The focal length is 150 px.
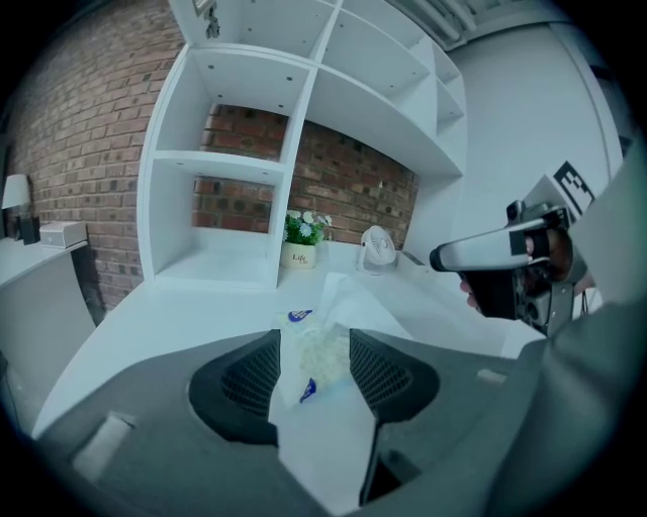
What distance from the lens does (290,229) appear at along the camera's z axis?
16.46 inches

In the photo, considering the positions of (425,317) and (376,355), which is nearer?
(376,355)

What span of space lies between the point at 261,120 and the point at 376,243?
617 mm

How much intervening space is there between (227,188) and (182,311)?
1.456 ft

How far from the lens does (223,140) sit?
1.321ft

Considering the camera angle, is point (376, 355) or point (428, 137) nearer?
point (376, 355)

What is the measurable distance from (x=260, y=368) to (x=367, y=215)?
2.439 feet

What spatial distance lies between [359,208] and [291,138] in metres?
0.503

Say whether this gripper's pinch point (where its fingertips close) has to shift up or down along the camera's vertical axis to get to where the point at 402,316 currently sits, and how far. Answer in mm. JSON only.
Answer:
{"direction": "down", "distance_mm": 97}

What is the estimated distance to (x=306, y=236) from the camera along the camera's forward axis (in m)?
0.417

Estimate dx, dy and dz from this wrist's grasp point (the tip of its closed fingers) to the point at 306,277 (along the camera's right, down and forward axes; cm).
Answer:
(-4.9, 0.6, 31.8)

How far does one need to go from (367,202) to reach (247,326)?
2.269 feet

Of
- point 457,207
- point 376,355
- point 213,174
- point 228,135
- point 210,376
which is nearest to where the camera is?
point 210,376

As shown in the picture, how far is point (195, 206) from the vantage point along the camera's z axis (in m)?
0.441

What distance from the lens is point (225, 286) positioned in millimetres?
284

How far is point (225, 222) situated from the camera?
1.649 ft

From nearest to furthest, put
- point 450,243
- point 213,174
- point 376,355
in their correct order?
1. point 376,355
2. point 450,243
3. point 213,174

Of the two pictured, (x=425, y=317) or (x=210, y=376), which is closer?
(x=210, y=376)

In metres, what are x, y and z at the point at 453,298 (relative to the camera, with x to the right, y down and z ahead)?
(0.552, 0.177, 0.508)

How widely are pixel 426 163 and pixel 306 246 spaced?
0.624 meters

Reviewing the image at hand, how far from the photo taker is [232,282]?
29.1cm

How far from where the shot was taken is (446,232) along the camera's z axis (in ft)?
1.864

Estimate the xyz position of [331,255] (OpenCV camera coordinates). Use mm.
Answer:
(40, -1, 617)

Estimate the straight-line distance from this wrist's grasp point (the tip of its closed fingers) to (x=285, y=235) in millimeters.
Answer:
324

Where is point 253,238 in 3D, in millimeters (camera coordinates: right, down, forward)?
(-228, -59, 486)

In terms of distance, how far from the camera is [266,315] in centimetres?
25.0

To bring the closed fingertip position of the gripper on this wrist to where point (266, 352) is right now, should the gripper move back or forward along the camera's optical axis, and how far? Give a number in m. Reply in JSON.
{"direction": "back", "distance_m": 0.035}
